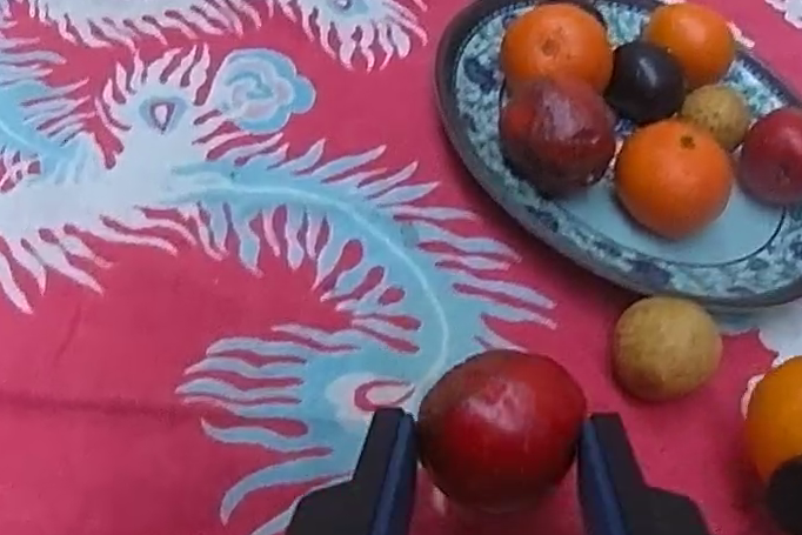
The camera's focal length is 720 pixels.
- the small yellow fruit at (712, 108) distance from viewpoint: 223 mm
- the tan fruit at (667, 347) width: 26 mm
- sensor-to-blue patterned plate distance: 211 mm
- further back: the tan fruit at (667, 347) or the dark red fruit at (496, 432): the tan fruit
